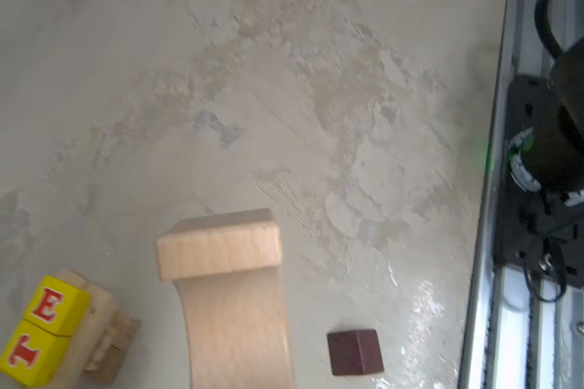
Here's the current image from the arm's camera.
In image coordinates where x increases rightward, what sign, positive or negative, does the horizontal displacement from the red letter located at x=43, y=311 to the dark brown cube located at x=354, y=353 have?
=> positive
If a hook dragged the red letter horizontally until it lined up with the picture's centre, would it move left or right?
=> right
